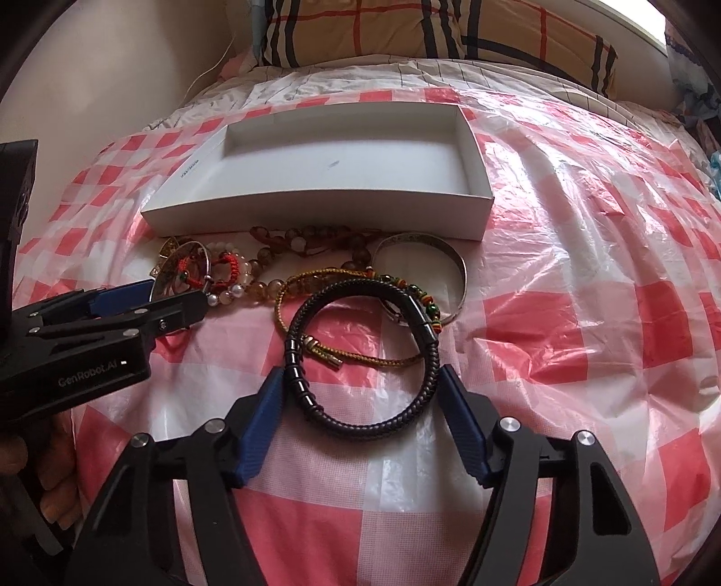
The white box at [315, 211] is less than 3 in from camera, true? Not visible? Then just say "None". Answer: No
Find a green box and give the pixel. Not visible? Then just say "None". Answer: None
